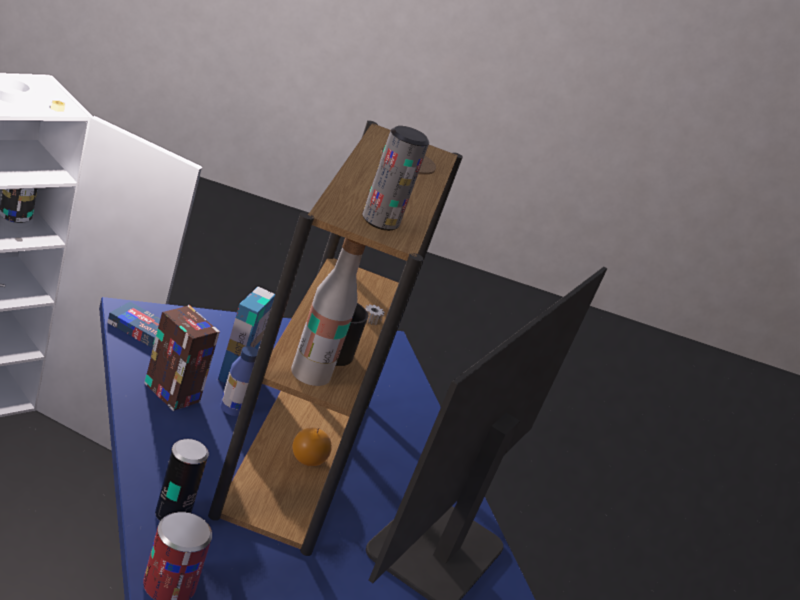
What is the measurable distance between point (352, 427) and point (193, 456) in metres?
0.238

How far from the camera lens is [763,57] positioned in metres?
4.204

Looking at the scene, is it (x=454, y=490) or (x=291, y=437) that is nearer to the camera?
(x=454, y=490)

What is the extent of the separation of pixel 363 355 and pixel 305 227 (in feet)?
1.063

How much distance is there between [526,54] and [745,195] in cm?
113.6

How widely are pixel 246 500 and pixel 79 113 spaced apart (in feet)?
4.294

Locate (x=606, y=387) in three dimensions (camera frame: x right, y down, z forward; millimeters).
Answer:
(828, 351, 4175)

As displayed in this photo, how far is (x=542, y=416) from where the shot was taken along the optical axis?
3.834m

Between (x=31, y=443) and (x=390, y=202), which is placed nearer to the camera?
(x=390, y=202)

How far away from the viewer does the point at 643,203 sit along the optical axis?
453.5 cm

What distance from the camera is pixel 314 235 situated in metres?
4.501

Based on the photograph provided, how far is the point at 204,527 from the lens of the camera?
4.692 ft

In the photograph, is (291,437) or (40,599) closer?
(291,437)

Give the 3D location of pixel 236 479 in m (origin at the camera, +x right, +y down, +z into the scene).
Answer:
(-0.265, 0.291, 1.686)

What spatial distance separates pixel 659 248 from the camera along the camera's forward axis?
4627mm

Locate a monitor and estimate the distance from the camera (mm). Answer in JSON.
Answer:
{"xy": [474, 455], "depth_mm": 1569}

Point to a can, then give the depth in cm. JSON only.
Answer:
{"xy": [177, 557], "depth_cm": 139.1}

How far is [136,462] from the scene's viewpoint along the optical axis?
1661mm

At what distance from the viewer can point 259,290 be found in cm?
189.9
